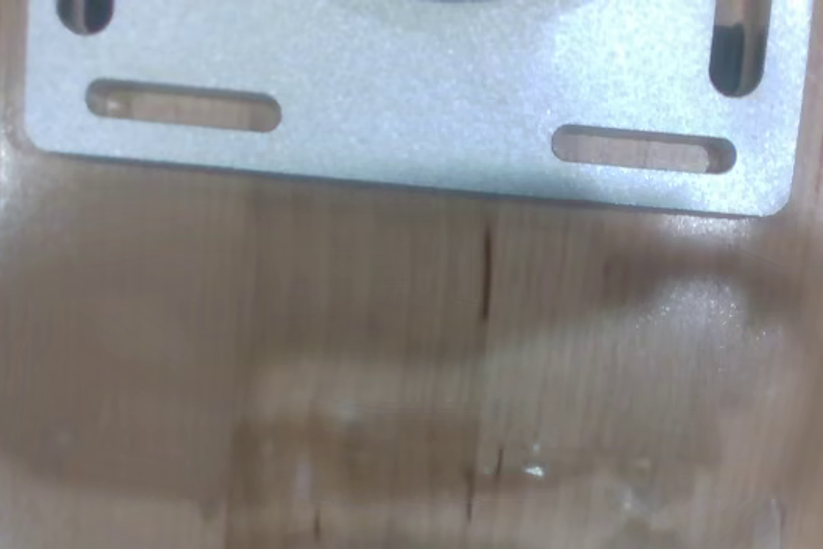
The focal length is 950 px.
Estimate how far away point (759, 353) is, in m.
0.18
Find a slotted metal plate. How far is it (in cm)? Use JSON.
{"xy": [420, 94], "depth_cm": 16.5}
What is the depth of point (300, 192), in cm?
17.0
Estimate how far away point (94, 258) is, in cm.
17.1
